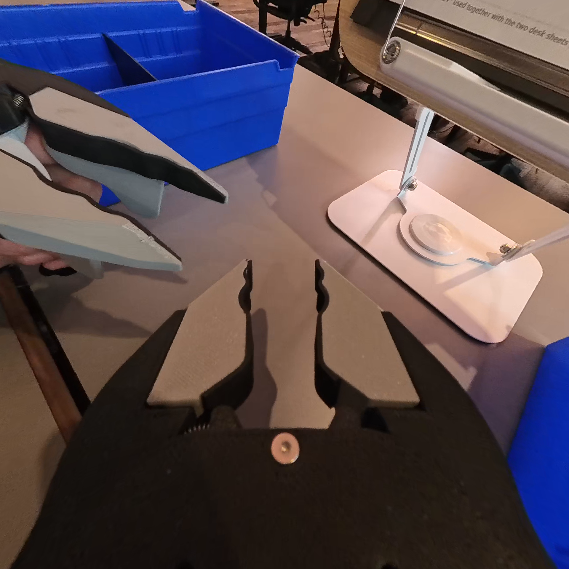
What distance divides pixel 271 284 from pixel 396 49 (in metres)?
0.19

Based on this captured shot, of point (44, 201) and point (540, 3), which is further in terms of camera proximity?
point (540, 3)

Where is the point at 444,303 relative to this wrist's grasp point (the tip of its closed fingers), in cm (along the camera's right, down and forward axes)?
(16.0, 3.4, 8.6)

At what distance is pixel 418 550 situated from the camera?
0.124 ft

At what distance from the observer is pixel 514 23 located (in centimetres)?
13.1

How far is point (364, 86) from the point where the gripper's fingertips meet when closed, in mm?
2904

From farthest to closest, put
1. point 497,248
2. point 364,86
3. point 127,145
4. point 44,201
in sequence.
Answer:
point 364,86
point 497,248
point 127,145
point 44,201

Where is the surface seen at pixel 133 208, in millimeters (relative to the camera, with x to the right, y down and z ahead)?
(-102, -51, 162)

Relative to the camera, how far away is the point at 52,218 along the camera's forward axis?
3.55 inches

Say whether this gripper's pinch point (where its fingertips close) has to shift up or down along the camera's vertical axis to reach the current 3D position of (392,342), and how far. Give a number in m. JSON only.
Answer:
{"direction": "down", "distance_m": 0.034}

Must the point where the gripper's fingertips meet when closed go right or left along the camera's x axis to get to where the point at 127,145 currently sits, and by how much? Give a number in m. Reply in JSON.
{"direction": "left", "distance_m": 0.078}

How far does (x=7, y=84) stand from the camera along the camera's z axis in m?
0.12

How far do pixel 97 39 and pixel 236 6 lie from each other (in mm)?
4605

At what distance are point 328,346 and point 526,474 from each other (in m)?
0.19

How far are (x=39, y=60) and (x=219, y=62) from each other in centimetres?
21.8

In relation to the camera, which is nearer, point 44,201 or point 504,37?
point 44,201

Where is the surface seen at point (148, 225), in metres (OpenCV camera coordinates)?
(-0.144, -0.062, 0.252)

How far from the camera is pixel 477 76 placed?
14.1cm

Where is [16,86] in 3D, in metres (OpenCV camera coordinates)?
(-0.130, -0.096, 0.116)

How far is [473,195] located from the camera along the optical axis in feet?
1.14

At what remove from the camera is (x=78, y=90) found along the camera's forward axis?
0.13m

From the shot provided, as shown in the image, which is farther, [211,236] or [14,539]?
[211,236]

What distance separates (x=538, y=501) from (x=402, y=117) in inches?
107.60

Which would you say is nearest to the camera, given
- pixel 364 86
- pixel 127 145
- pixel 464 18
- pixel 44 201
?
pixel 44 201

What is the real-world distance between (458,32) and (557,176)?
10.5cm

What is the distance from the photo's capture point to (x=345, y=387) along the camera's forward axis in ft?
0.22

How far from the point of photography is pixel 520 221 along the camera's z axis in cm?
32.8
